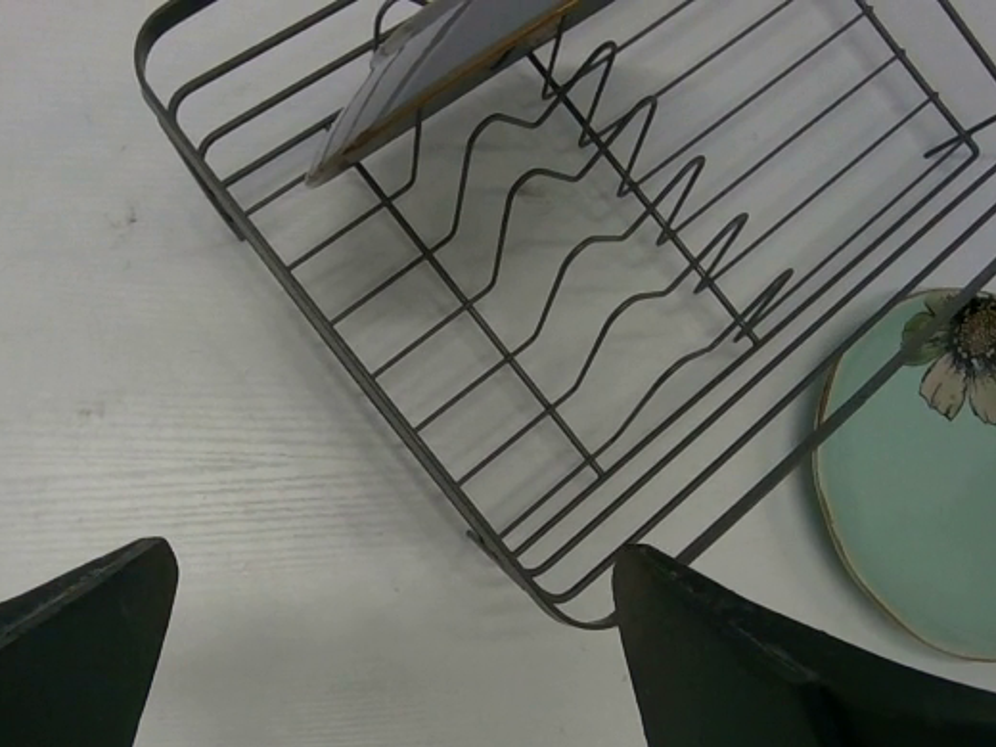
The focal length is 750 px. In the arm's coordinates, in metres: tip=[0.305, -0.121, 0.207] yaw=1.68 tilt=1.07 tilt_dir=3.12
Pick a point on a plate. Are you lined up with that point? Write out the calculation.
Plate: pixel (439, 56)
Going straight down, the gripper lands at: (312, 580)
Offset right in the picture ≈ 0.018 m
Offset up in the picture ≈ 0.142 m
Picture right, in the arm's axes = (cos(yaw), sin(yaw)) = (cos(1.68), sin(1.68)) = (-0.109, 0.994)
Picture up, in the arm's axes = (-sin(yaw), cos(yaw)) = (-0.994, -0.109)
Move = offset right · picture right + offset up · picture up = 0.018 · (-0.109, 0.994) + 0.142 · (-0.994, -0.109) = (-0.143, 0.002) m
New position = tip + move = (0.305, -0.121) + (-0.143, 0.002) = (0.162, -0.119) m
Length of the move = √((-0.143)² + 0.002²) = 0.143 m
Lined up (within 0.02 m)? 0.143 ≥ 0.02, so no
